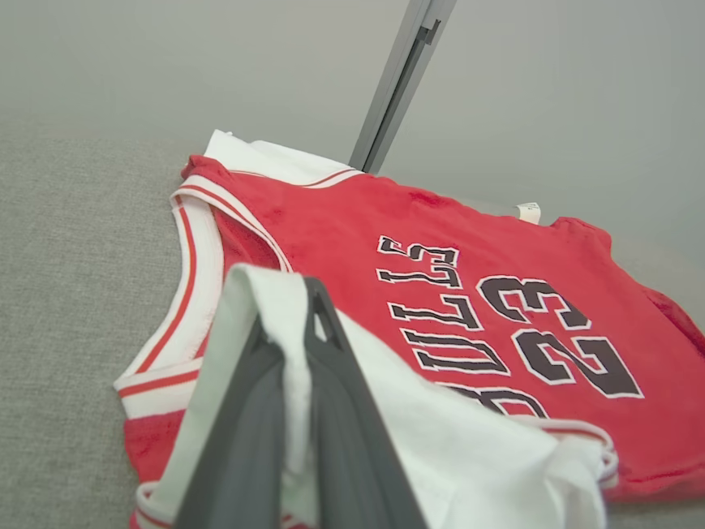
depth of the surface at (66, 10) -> The depth is 0.488 metres.
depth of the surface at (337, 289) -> The depth is 0.240 metres.
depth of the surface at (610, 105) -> The depth is 0.736 metres.
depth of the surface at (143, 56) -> The depth is 0.542 metres.
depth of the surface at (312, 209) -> The depth is 0.303 metres.
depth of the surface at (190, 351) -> The depth is 0.171 metres.
